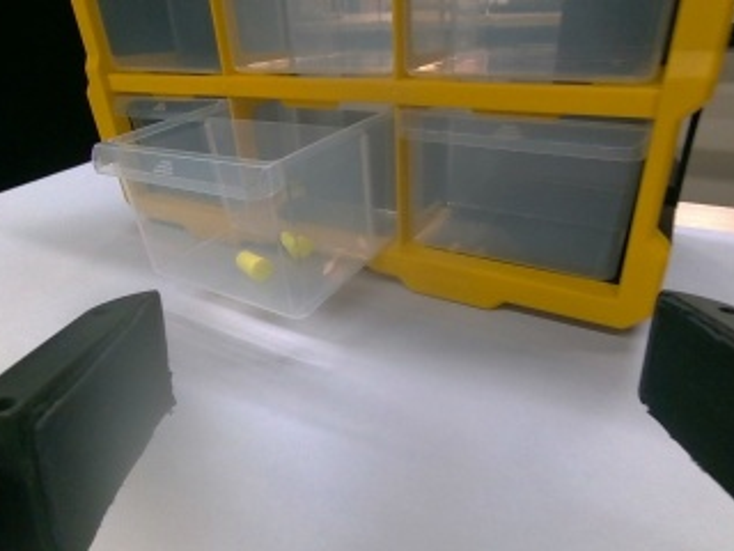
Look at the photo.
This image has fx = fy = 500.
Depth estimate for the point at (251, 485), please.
around 7.5 inches
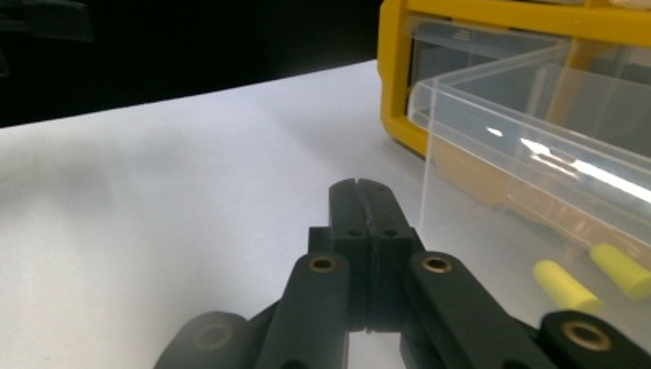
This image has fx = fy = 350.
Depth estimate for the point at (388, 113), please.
around 11.6 inches
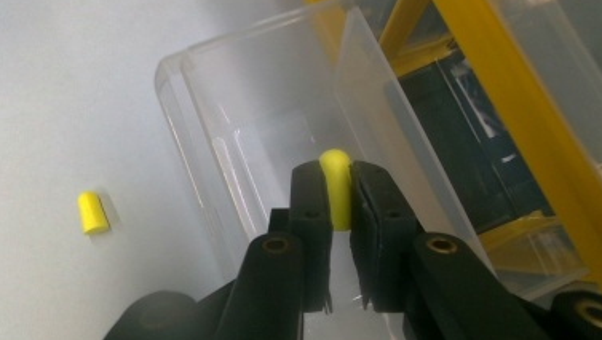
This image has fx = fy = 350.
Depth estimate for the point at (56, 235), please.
around 8.0 inches
